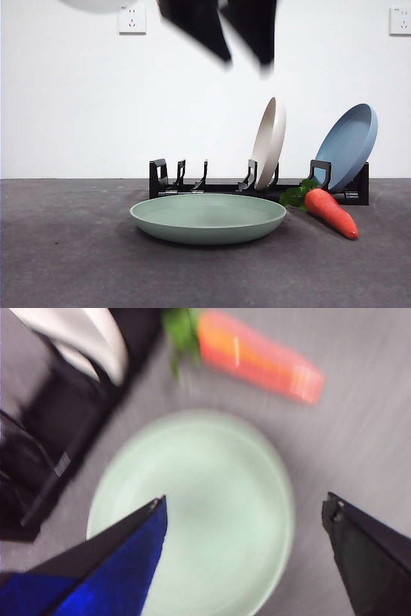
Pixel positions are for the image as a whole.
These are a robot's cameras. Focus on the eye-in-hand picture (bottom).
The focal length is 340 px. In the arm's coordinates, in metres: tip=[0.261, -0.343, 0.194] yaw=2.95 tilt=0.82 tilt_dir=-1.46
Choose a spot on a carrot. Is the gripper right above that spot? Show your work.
Carrot: pixel (259, 357)
Spot straight below the gripper: (312, 549)
Offset right in the image ~ -0.032 m
Offset up in the image ~ 0.180 m
Image right, in the arm's axes = (cos(yaw), sin(yaw)) = (cos(2.95), sin(2.95)) = (-0.982, 0.190)
Image up, in the arm's axes = (-sin(yaw), cos(yaw)) = (-0.190, -0.982)
Move = offset right * image right + offset up * image up = -0.032 * (-0.982, 0.190) + 0.180 * (-0.190, -0.982) = (-0.003, -0.183) m
Goal = tip + move = (0.261, -0.343) + (-0.003, -0.183) = (0.258, -0.526) m
Length of the move = sqrt((-0.003)**2 + (-0.183)**2) = 0.183 m
Lined up (within 0.02 m)? 0.183 >= 0.02, so no
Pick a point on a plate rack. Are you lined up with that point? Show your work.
Plate rack: pixel (68, 413)
Spot straight below the gripper: (312, 549)
Offset right in the image ~ -0.275 m
Offset up in the image ~ 0.164 m
Image right, in the arm's axes = (cos(yaw), sin(yaw)) = (cos(2.95), sin(2.95)) = (-0.982, 0.190)
Image up, in the arm's axes = (-sin(yaw), cos(yaw)) = (-0.190, -0.982)
Move = offset right * image right + offset up * image up = -0.275 * (-0.982, 0.190) + 0.164 * (-0.190, -0.982) = (0.239, -0.213) m
Goal = tip + move = (0.261, -0.343) + (0.239, -0.213) = (0.500, -0.556) m
Length of the move = sqrt(0.239**2 + (-0.213)**2) = 0.320 m
Lined up (within 0.02 m)? 0.320 >= 0.02, so no
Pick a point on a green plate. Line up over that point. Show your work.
Green plate: pixel (191, 510)
Spot straight below the gripper: (312, 549)
Offset right in the image ~ -0.116 m
Offset up in the image ~ 0.041 m
Image right, in the arm's axes = (cos(yaw), sin(yaw)) = (cos(2.95), sin(2.95)) = (-0.982, 0.190)
Image up, in the arm's axes = (-sin(yaw), cos(yaw)) = (-0.190, -0.982)
Move = offset right * image right + offset up * image up = -0.116 * (-0.982, 0.190) + 0.041 * (-0.190, -0.982) = (0.106, -0.062) m
Goal = tip + move = (0.261, -0.343) + (0.106, -0.062) = (0.367, -0.405) m
Length of the move = sqrt(0.106**2 + (-0.062)**2) = 0.123 m
Already lined up (within 0.02 m)? 0.123 >= 0.02, so no
